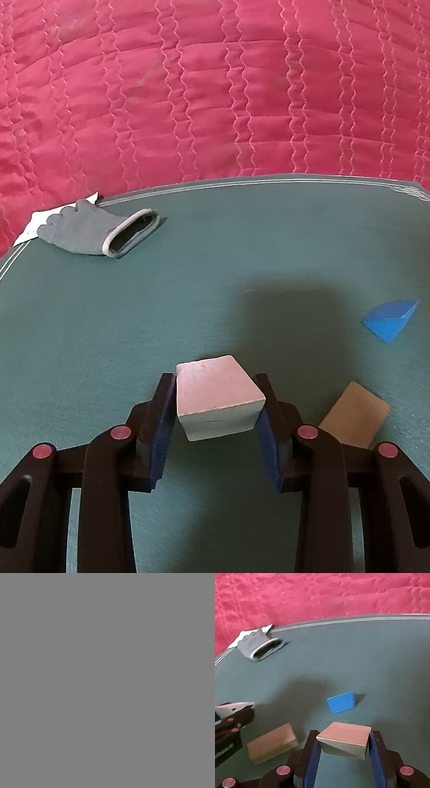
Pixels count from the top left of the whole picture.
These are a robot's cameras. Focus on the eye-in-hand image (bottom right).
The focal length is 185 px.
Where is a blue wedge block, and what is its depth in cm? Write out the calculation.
Location: (341, 702)
Endpoints: (328, 707), (355, 699)
Size in the image = sqrt((355 - 328)**2 + (707 - 699)**2) = 28 px
Real size ~ 3.3 cm
Depth = focal length * real size / size in the image = 185 * 3.3 / 28 = 21.8 cm
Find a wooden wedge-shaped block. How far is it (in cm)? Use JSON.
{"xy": [344, 739], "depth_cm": 11.2}
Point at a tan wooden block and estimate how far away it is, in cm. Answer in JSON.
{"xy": [271, 743], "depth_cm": 18.5}
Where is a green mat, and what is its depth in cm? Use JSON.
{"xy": [372, 670], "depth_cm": 28.3}
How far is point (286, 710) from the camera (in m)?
0.24
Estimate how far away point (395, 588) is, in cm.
44.5
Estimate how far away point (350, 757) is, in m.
0.11
